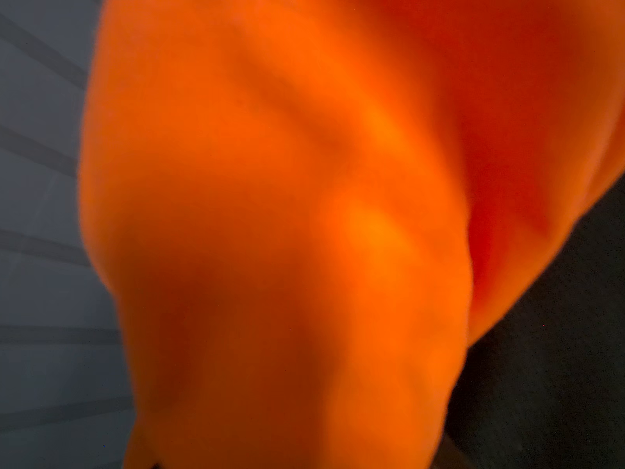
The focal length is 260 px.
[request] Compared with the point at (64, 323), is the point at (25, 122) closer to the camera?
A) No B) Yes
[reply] B)
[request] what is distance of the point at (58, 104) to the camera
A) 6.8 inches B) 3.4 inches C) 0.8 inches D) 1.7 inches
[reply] A)
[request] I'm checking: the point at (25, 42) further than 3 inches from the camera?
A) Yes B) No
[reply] A)
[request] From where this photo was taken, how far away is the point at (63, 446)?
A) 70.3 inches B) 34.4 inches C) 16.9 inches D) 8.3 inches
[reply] D)
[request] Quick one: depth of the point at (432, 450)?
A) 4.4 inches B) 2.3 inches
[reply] B)
